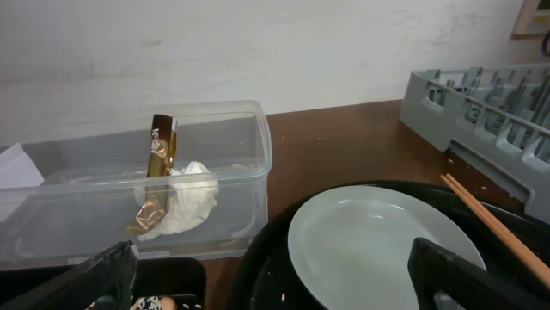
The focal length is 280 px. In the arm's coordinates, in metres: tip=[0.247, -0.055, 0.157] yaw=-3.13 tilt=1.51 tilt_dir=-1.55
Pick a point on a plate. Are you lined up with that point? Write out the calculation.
Plate: pixel (357, 224)
Where the gripper would land, going straight down: below the picture
Error right in the picture ≈ 0.095 m
Error up in the picture ≈ 0.181 m
Picture right, in the arm's axes = (cos(yaw), sin(yaw)) = (cos(-3.13), sin(-3.13)) = (-1.000, -0.012)
Picture up, in the arm's axes = (-sin(yaw), cos(yaw)) = (0.012, -1.000)
Move = error right * picture right + error up * picture up = 0.095 * (-1.000, -0.012) + 0.181 * (0.012, -1.000) = (-0.093, -0.182) m
New position = tip + move = (0.247, -0.055) + (-0.093, -0.182) = (0.154, -0.237) m
Length of the move = sqrt((-0.093)^2 + (-0.182)^2) = 0.204 m
Lined up (within 0.02 m)? 0.204 >= 0.02, so no
